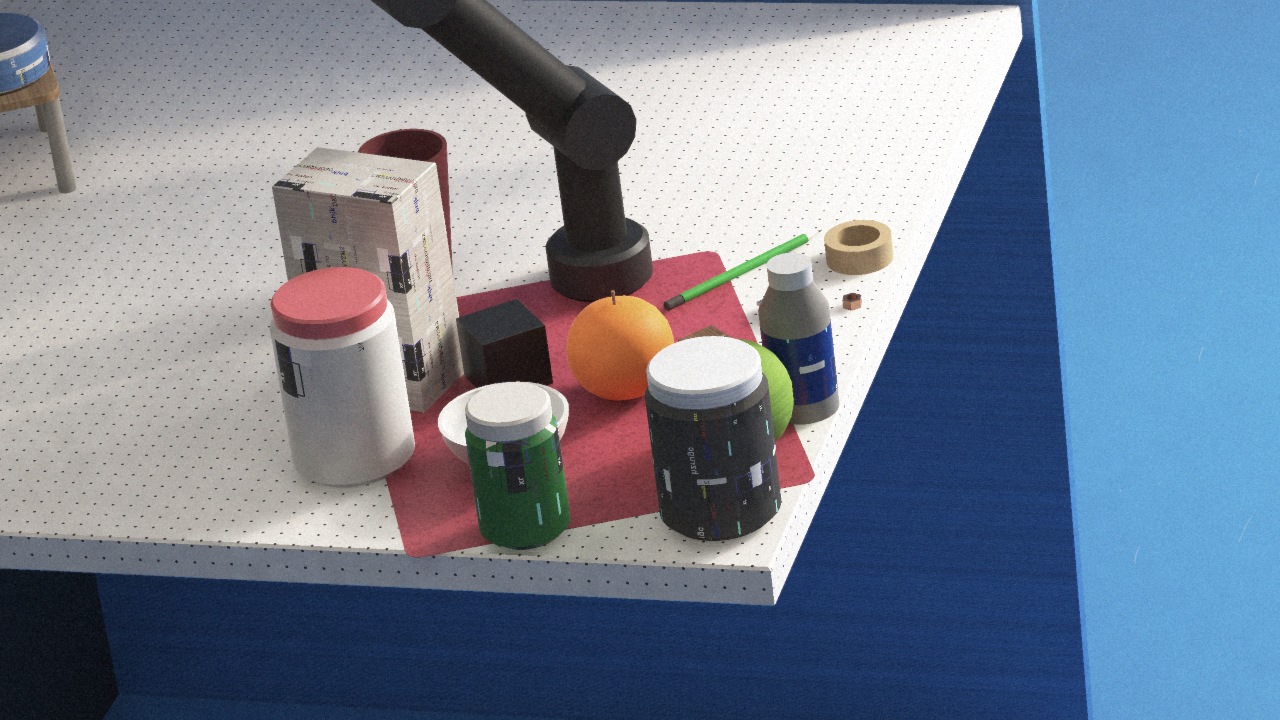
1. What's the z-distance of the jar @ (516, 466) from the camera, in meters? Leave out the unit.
2.96
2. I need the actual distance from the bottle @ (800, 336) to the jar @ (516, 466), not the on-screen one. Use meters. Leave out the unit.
0.23
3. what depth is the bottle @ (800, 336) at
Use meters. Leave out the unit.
3.06
